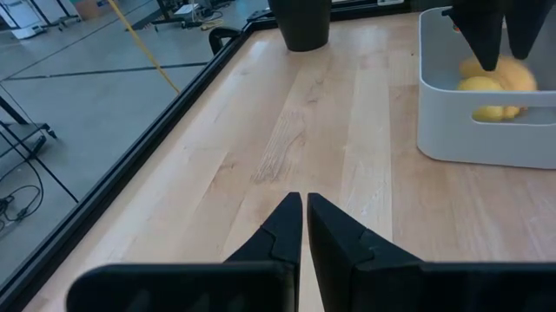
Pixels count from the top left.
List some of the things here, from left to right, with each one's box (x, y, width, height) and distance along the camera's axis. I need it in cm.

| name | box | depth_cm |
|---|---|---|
| black cup | [268, 0, 63, 52] | 48.9 |
| light gray plastic bin | [417, 8, 139, 161] | 24.0 |

